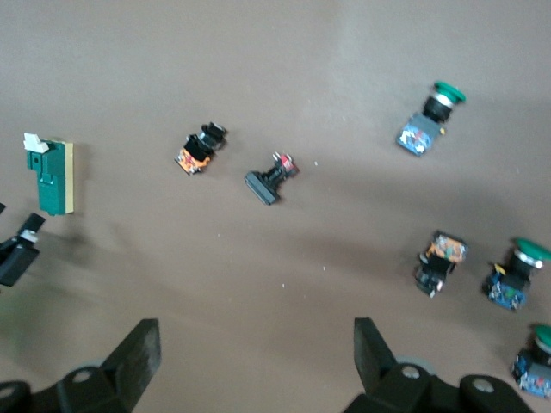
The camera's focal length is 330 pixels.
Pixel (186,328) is 0.0 inches above the tabletop.
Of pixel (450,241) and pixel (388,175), pixel (450,241) is higher.
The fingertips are 11.7 inches off the tabletop.
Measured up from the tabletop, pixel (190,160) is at 1.0 inches.
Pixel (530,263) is 1.1 inches above the tabletop.
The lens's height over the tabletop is 17.1 inches.
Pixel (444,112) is 1.0 inches above the tabletop.
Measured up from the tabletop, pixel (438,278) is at 1.0 inches.
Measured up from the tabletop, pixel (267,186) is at 1.0 inches.
